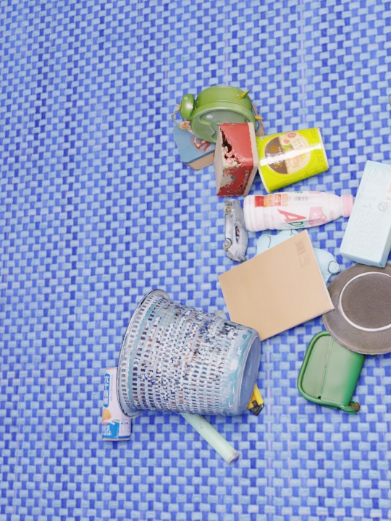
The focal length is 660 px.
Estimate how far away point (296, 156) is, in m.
1.163
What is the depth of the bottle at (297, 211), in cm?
120.7
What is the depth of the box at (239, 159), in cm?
120.5
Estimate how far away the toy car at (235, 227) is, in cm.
124.9
